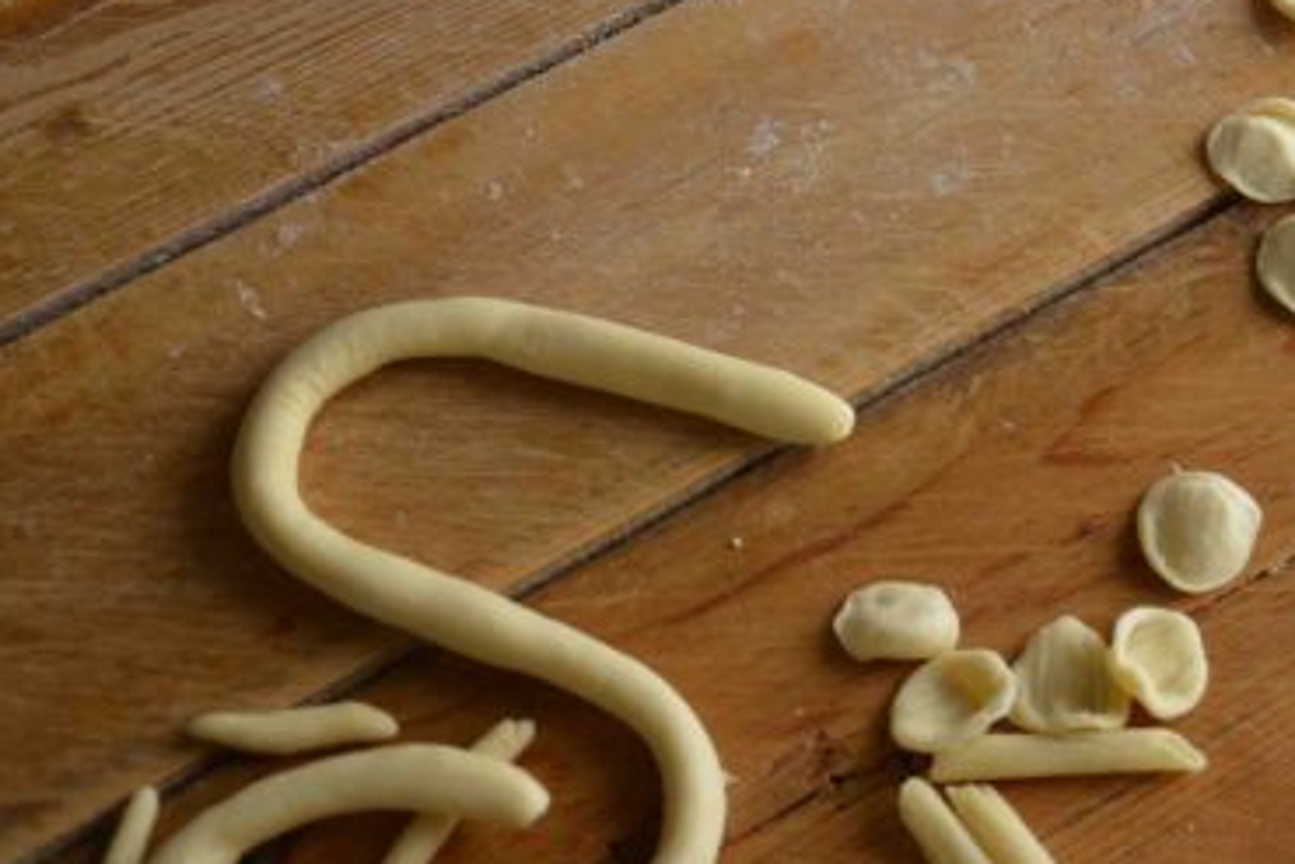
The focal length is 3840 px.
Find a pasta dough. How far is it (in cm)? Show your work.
Position in the image: (1065, 757)
Endpoints: (932, 764), (1202, 750)
Apparent span = √((1202 - 932)² + (764 - 750)²) = 270 px
True span ≈ 5.2 cm
Distance = focal length × true span / apparent span = 3840 × 5.2 / 270 = 74.0 cm
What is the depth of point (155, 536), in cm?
76.0
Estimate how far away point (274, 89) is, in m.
0.810
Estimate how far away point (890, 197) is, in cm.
80.6
